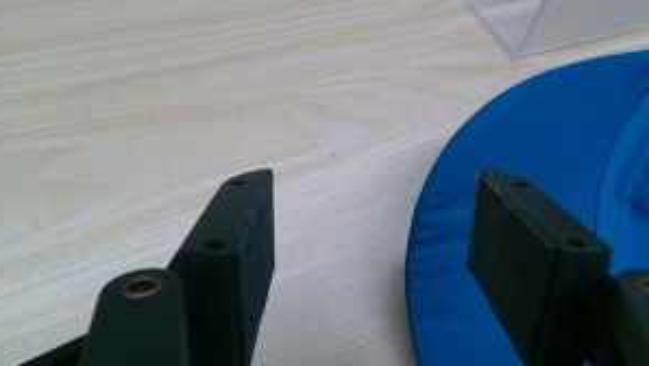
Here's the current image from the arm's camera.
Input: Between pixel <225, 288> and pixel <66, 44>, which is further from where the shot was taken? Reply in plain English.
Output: Of pixel <66, 44> and pixel <225, 288>, the one farther from the camera is pixel <66, 44>.
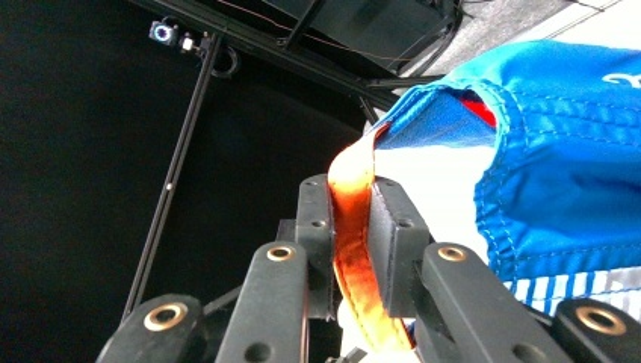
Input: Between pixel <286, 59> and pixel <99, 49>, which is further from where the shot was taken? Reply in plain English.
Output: Of pixel <99, 49> and pixel <286, 59>, the one farther from the camera is pixel <286, 59>.
